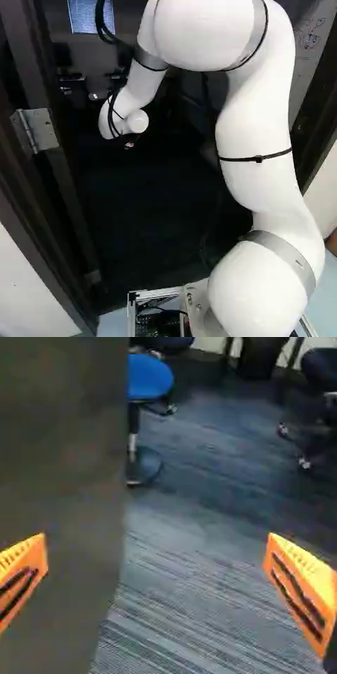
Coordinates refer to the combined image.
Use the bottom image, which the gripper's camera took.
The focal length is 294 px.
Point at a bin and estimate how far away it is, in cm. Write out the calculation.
Position in the image: (261, 351)
Opposite edges: (240, 350), (278, 356)
Span in the image = √((278 - 240)² + (356 - 350)²) = 38 px
Physical span ≈ 32.1 cm
Distance = focal length × physical span / span in the image = 294 × 32.1 / 38 = 248.4 cm
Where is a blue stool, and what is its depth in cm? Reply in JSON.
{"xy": [149, 380], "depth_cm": 120.8}
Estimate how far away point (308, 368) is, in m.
1.595
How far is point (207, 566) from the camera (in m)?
1.194
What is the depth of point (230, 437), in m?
1.913
